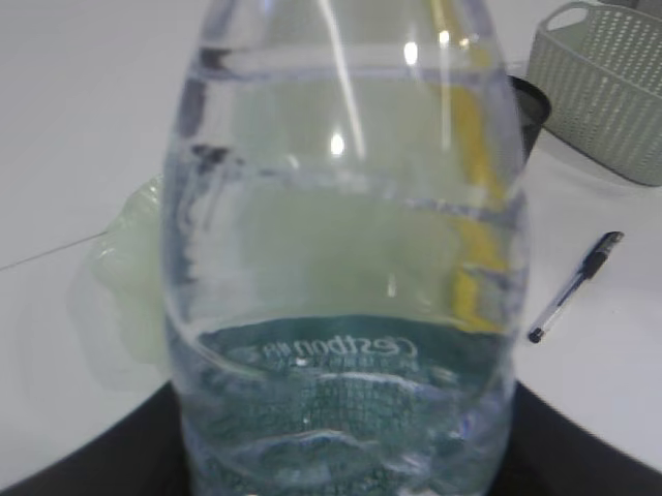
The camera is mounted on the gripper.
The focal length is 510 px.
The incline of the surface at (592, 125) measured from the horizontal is 80°.
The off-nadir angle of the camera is 42°.
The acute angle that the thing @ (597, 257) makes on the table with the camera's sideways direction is 47°.
